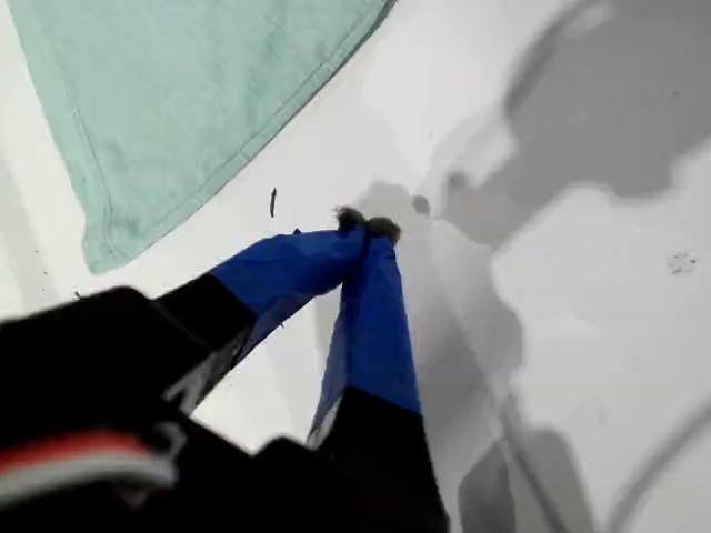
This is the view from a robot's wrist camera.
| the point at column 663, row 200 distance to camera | 149 mm |
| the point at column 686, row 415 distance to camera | 153 mm |
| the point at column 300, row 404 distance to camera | 222 mm |
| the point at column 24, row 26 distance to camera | 286 mm |
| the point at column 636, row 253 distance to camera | 154 mm |
